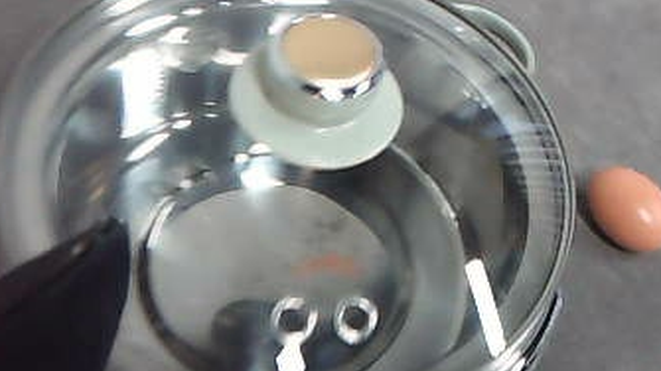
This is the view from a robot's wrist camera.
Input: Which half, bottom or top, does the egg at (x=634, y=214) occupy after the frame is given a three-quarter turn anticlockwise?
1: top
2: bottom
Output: 2
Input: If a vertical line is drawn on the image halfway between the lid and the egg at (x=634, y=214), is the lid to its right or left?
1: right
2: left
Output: 2
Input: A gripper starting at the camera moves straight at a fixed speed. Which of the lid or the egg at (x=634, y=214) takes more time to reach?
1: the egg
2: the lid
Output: 1
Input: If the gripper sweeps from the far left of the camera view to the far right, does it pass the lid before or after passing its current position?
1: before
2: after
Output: 1
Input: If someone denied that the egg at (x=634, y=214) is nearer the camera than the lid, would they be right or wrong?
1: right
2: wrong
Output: 1
